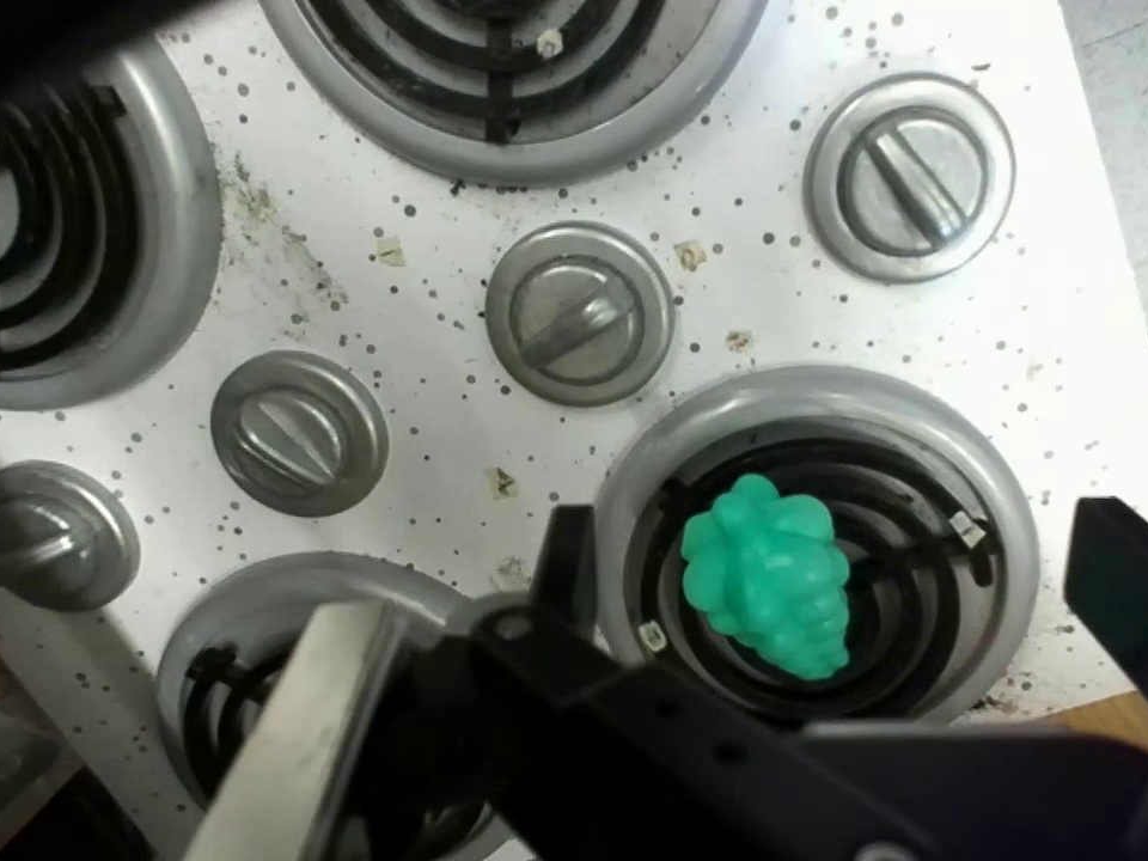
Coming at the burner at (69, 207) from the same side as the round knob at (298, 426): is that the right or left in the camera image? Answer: right
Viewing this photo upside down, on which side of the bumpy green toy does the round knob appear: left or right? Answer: right
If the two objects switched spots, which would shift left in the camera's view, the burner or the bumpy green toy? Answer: the bumpy green toy
